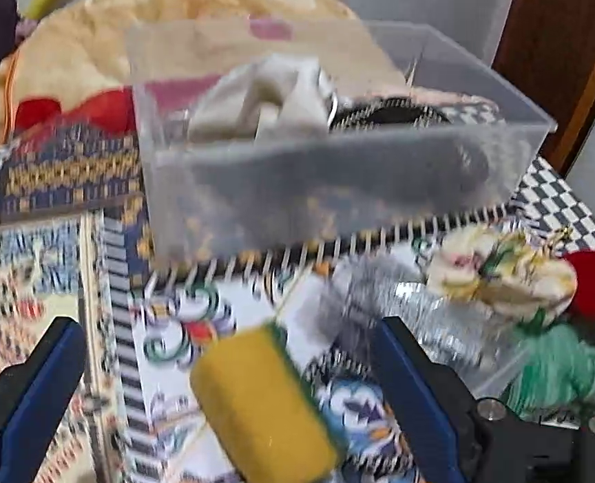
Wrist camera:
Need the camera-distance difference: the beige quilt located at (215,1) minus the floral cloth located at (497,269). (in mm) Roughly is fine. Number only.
499
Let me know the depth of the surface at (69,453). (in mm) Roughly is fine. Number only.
139
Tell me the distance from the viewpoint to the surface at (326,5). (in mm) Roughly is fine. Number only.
820
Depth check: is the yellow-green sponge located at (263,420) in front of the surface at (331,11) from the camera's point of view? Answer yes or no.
Yes
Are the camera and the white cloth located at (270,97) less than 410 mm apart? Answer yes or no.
Yes
